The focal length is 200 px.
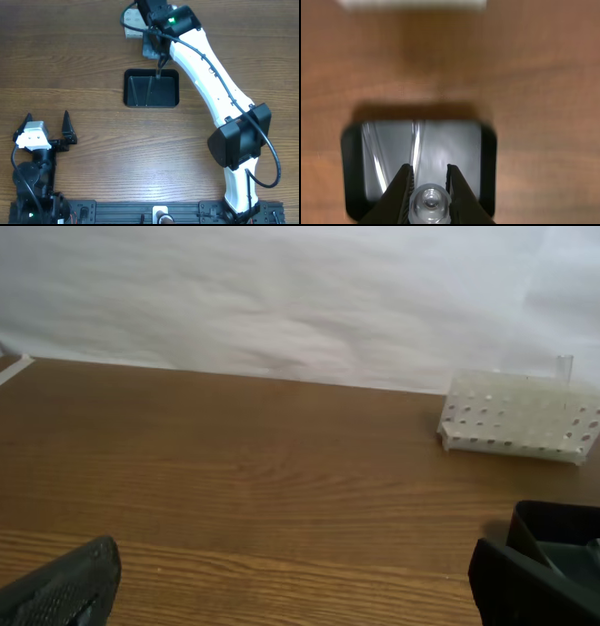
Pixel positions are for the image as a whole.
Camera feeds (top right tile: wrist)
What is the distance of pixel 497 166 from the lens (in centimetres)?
28.5

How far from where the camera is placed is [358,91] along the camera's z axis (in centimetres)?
26.6

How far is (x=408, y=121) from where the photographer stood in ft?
0.890

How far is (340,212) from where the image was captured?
0.279 m

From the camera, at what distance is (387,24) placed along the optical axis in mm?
260

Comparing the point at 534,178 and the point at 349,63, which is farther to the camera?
the point at 534,178

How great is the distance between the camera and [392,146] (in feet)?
0.894

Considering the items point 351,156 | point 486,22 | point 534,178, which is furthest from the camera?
point 534,178

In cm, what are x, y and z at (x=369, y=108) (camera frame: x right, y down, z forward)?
(-11.0, -0.5, 26.8)

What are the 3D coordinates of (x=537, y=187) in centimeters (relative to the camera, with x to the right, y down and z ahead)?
(11.8, 10.4, 29.0)

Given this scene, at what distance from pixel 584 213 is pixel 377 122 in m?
0.310

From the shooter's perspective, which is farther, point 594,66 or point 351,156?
point 594,66

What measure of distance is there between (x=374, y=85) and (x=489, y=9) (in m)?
0.178

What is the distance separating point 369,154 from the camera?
271mm

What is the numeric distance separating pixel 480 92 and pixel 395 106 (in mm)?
113

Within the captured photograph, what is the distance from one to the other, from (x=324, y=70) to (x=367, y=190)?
178 millimetres

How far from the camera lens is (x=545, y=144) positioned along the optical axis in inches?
11.23
